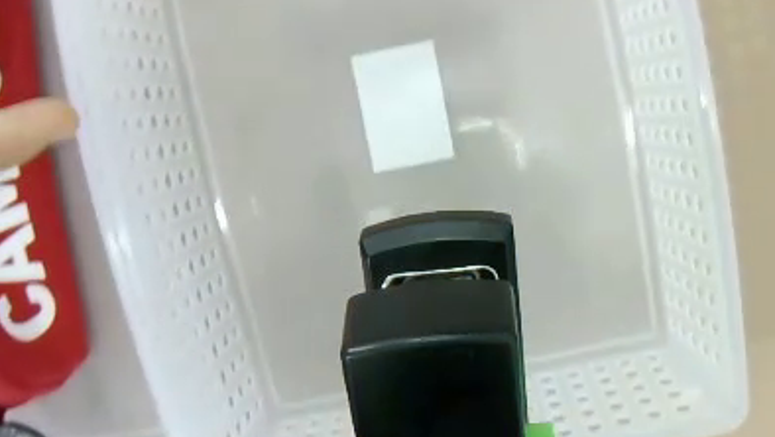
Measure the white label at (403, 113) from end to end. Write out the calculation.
Real span: about 5.1 cm
Edges: (391, 49), (414, 165)
Span in pixels = sqrt((414 - 391)^2 + (165 - 49)^2) = 118 px
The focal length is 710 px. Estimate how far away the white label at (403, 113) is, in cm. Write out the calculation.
Depth = focal length * real span / span in pixels = 710 * 5.1 / 118 = 30.7 cm
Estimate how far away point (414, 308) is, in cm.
10.8
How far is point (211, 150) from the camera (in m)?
0.307
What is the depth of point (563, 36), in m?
0.287
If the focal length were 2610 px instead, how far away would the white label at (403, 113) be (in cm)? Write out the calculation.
Depth = focal length * real span / span in pixels = 2610 * 5.1 / 118 = 112.8 cm
